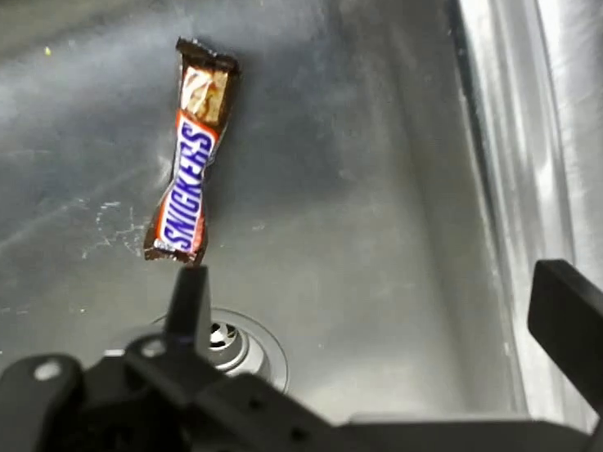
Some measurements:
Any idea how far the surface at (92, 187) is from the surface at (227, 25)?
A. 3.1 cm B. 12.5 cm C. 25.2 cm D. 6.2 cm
B.
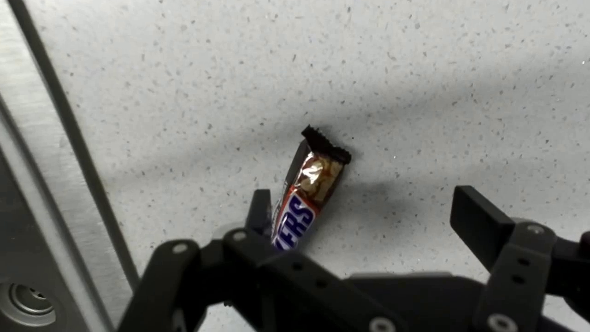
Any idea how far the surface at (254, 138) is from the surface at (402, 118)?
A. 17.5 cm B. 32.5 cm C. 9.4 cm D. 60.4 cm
C.
